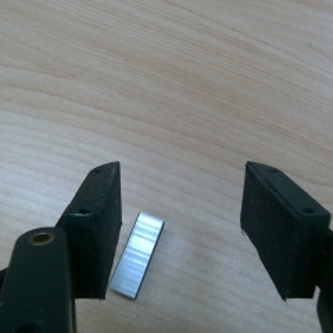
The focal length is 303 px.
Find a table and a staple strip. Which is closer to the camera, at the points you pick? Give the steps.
Table: at (282, 83), depth ≈ 18.4 cm
Staple strip: at (137, 253), depth ≈ 13.0 cm
Comparison: 13.0 < 18.4
Closer: staple strip
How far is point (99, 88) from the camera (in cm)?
17.6
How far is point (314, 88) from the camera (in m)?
0.184
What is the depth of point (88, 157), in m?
0.158
